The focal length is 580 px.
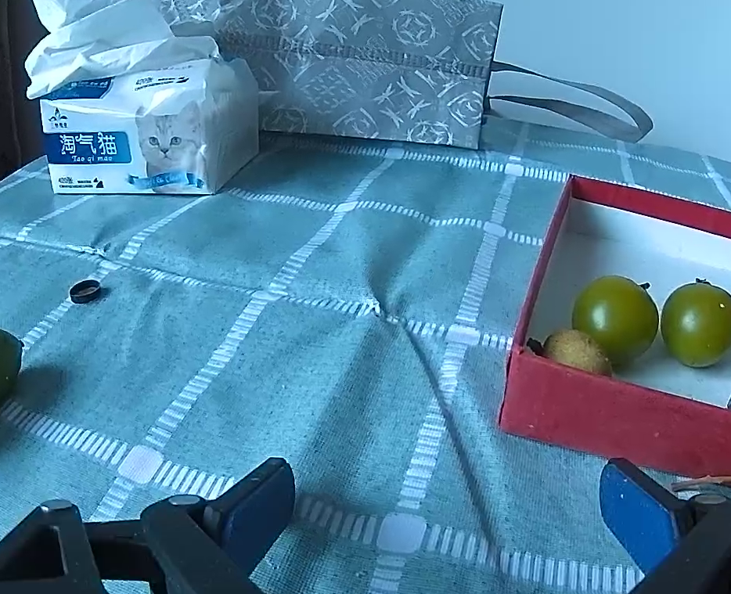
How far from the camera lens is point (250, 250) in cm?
29.5

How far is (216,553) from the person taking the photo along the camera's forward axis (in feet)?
0.26

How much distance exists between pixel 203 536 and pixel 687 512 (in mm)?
85

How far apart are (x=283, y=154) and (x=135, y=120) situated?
0.418ft

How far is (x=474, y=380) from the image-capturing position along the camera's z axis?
0.21 metres

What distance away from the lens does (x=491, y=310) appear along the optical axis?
253 mm

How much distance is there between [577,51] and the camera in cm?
63.1

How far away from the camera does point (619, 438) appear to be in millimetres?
168

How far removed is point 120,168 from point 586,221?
0.29 meters

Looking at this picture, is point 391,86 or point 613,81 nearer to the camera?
point 391,86

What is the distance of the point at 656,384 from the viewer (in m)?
0.20

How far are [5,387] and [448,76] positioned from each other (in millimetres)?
364

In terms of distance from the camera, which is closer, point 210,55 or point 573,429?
point 573,429

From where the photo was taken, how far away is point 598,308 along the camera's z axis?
0.680 feet

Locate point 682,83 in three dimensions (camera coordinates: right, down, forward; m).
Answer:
(0.374, -0.268, 0.604)

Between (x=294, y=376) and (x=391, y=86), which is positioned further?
(x=391, y=86)

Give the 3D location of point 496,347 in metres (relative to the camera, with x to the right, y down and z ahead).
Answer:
(0.052, 0.020, 0.230)

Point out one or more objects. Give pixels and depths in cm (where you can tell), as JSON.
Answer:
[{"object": "tissue pack", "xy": [150, 143], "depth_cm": 33.4}, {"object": "small dark ring", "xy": [85, 292]}, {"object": "box", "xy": [690, 433], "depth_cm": 15.5}, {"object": "grey patterned bag", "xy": [369, 57], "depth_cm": 42.3}]
